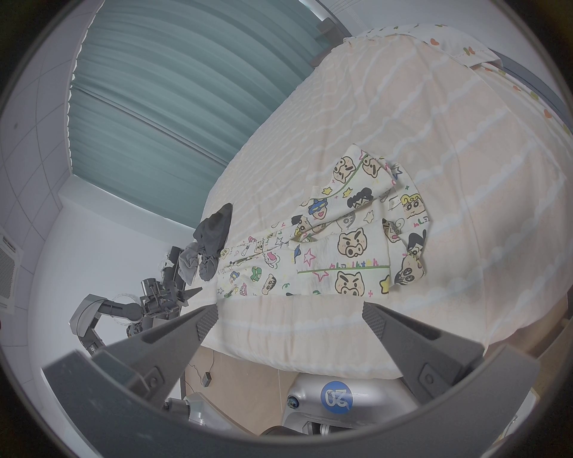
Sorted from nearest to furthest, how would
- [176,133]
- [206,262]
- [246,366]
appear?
1. [206,262]
2. [246,366]
3. [176,133]

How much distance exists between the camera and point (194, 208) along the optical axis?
7.525 feet

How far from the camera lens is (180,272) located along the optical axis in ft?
3.030

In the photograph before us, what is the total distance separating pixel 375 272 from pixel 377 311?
113mm

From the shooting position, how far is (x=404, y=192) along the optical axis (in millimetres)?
197

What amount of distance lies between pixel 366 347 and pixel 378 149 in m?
0.336

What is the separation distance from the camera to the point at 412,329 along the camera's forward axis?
48mm

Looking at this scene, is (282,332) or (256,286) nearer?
(282,332)

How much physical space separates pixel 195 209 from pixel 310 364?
2.667 metres

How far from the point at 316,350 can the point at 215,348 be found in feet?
1.624

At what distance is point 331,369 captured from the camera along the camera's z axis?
190 millimetres

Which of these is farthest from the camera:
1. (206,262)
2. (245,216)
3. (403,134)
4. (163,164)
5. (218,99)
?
(163,164)

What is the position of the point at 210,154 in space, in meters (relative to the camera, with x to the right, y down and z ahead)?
(-0.879, -0.872, 1.593)

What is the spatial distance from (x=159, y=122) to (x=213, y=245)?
5.431 ft

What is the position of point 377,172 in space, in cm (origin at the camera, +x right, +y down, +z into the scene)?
(14.1, -8.8, 21.0)

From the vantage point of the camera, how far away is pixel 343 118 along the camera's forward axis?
0.353m

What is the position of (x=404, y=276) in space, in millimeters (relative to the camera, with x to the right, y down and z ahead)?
(139, 55, 151)

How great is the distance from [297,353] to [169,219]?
120.09 inches

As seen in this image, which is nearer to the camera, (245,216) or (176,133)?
(245,216)

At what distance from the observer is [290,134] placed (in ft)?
1.929

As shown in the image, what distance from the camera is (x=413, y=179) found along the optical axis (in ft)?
0.624

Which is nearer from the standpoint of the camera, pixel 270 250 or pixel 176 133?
pixel 270 250

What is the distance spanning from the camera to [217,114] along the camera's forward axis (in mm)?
1244
